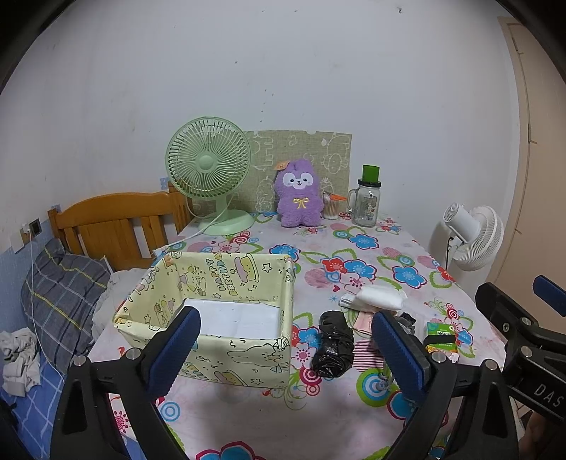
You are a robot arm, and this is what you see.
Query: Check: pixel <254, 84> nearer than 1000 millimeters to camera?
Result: yes
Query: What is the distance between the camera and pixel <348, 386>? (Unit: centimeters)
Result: approx. 21.7 centimeters
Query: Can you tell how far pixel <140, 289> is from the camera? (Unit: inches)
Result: approx. 9.1 inches
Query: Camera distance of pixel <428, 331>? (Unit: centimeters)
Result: approx. 25.2 centimeters
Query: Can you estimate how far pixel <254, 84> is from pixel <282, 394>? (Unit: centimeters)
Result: approx. 78.6 centimeters
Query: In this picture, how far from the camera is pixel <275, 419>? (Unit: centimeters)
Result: approx. 18.4 centimeters
